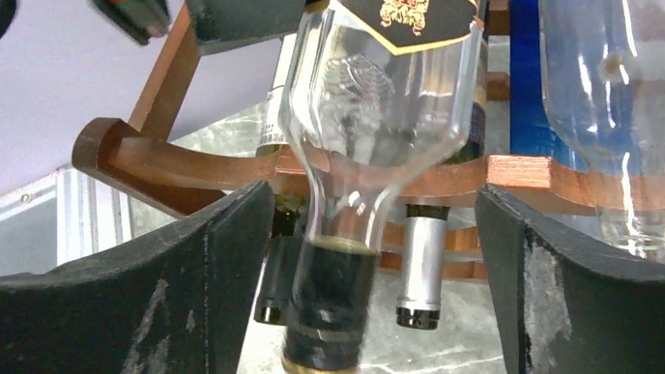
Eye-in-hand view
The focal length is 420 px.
> Which side of the wine bottle at <426, 218> is the labelled bottle at <281, 245> on in the image, left or right? Format: JSON
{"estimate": "left"}
> If the gripper travels 5 inches the way it's pointing, do its fingertips stop short of the point level with the wine bottle at <426, 218>? Format: JSON
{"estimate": false}
